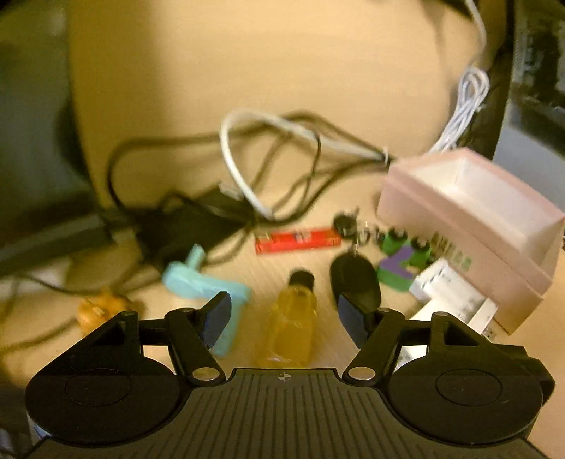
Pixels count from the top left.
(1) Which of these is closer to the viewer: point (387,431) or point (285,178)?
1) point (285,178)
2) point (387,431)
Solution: 2
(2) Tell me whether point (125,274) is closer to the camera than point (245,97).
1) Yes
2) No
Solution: 1
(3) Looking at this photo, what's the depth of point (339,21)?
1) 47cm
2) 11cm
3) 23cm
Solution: 3
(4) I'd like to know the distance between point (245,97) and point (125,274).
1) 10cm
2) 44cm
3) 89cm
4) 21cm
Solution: 4
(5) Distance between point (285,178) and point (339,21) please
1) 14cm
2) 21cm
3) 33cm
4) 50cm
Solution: 2
